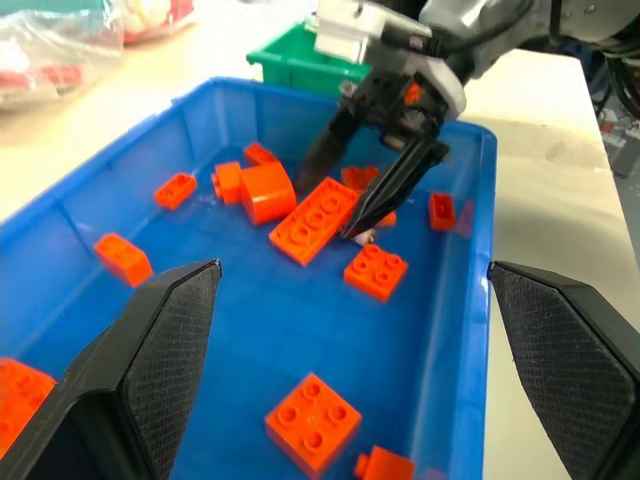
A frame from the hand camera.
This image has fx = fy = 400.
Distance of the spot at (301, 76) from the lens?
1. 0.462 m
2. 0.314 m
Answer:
2.
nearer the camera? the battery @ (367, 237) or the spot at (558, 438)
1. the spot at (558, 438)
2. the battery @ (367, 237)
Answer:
1.
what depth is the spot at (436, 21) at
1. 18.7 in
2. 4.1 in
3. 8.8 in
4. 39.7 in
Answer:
3.
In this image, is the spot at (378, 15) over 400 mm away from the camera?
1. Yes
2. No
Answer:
2.
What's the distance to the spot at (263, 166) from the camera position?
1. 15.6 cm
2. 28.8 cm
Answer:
2.
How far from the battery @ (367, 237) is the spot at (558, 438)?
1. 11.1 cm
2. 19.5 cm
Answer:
2.
